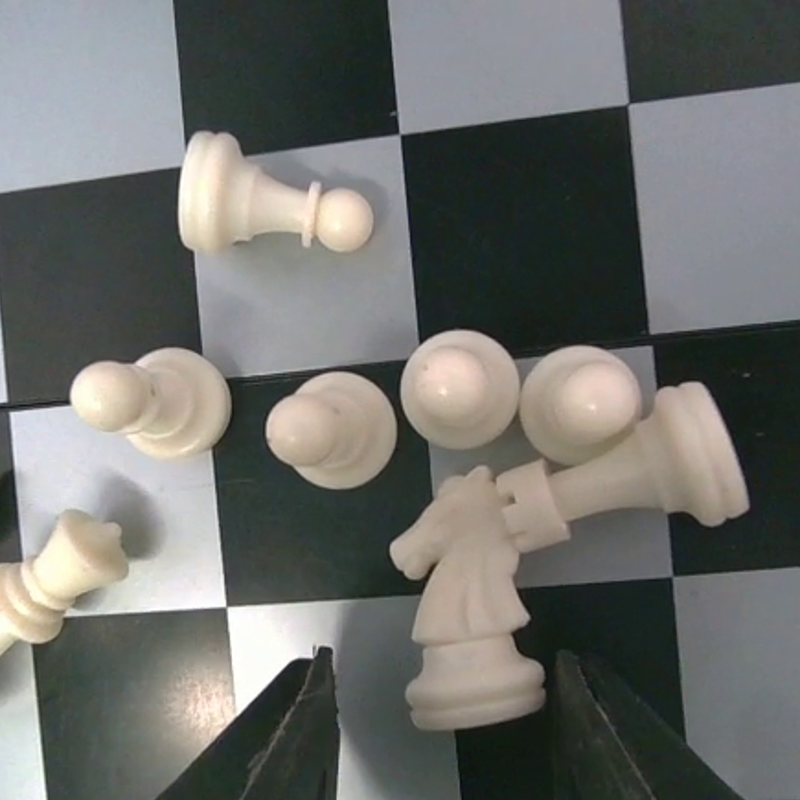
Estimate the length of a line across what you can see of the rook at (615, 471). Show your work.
Real size ≈ 2.8 cm
Edge pixels: (503, 495), (732, 447)
Size in pixels = √((732 - 503)² + (495 - 447)²) = 234 px
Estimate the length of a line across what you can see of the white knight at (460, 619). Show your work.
Real size ≈ 2.8 cm
Edge pixels: (435, 499), (482, 724)
Size in pixels = √((482 - 435)² + (724 - 499)²) = 230 px
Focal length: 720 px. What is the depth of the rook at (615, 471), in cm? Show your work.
Distance from the camera = focal length × real size / size in pixels = 720 × 2.8 / 234 = 8.6 cm
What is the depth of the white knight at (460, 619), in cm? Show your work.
Distance from the camera = focal length × real size / size in pixels = 720 × 2.8 / 230 = 8.8 cm
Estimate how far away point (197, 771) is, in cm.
6.2
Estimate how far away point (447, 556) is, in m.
0.092
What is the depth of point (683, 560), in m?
0.097
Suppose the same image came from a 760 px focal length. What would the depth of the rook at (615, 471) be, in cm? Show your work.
Distance from the camera = focal length × real size / size in pixels = 760 × 2.8 / 234 = 9.1 cm
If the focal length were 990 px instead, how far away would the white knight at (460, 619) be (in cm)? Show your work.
Distance from the camera = focal length × real size / size in pixels = 990 × 2.8 / 230 = 12.1 cm
